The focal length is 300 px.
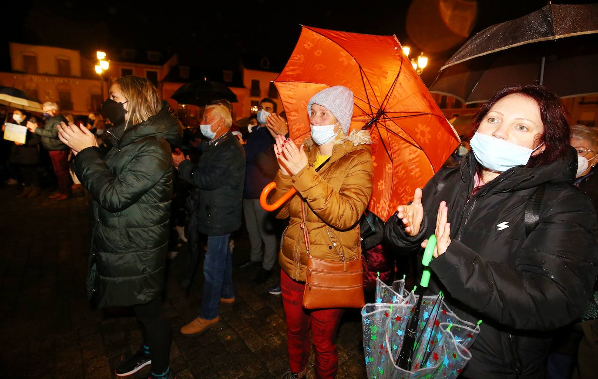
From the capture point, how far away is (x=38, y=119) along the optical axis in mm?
10031

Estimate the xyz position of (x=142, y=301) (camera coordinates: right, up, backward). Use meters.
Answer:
(-1.24, -0.89, -2.37)

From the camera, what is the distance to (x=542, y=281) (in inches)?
47.6

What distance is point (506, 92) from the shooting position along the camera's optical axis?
1.62 metres

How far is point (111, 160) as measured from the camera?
2322 millimetres

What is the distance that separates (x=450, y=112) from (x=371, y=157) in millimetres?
41120

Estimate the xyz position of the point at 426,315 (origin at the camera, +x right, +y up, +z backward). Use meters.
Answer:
(0.61, -0.60, -1.42)

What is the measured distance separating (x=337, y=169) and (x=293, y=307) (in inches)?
46.9

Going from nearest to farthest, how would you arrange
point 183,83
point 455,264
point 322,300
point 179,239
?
1. point 455,264
2. point 322,300
3. point 179,239
4. point 183,83

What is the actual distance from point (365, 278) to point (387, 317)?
1.87m

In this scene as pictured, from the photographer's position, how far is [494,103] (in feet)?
5.50

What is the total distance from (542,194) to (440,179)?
0.54 meters

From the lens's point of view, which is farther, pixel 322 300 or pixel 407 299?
pixel 322 300

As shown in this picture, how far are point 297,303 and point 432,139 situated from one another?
169 cm

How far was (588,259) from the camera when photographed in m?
1.24

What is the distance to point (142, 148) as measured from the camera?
2.23 m

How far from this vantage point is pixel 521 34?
2152 mm

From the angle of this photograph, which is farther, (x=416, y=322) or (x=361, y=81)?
(x=361, y=81)

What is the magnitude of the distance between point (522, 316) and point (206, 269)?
2975mm

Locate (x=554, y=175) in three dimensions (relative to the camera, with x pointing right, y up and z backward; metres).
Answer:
(1.17, 0.06, -1.36)

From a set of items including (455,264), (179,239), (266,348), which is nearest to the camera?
(455,264)

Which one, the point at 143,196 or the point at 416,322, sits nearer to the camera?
the point at 416,322

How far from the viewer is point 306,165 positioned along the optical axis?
182 centimetres
